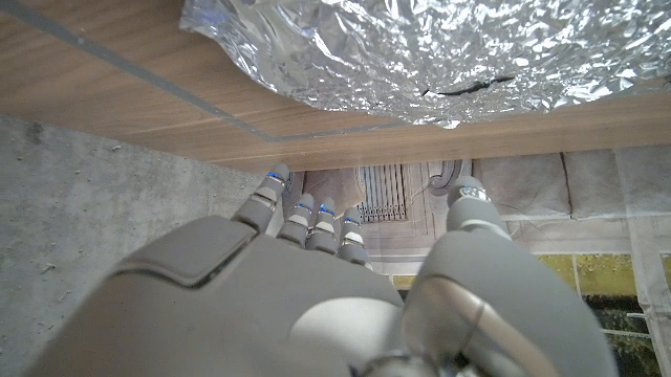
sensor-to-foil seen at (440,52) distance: 0.14 m.
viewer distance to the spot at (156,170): 0.41 m.
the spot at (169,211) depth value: 0.43 m.
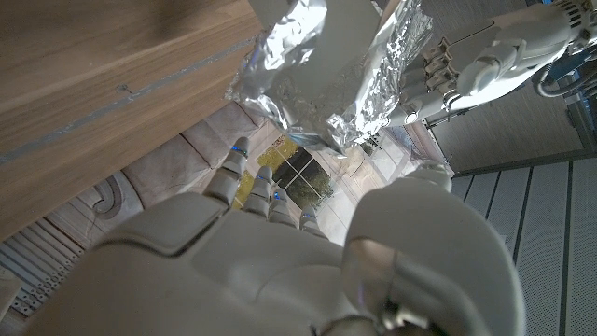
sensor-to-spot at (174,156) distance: 0.56 m.
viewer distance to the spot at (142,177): 0.52 m.
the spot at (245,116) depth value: 0.66 m.
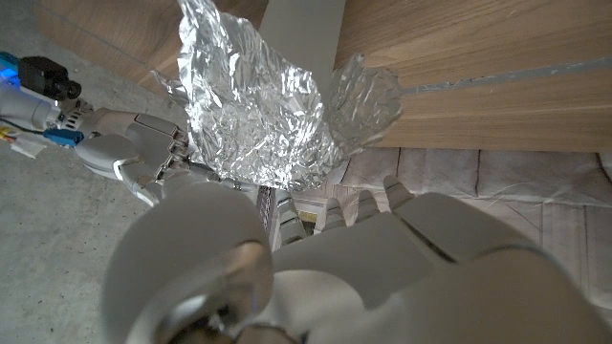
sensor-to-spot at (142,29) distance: 0.41 m.
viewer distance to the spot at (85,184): 0.65 m.
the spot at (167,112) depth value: 0.80 m.
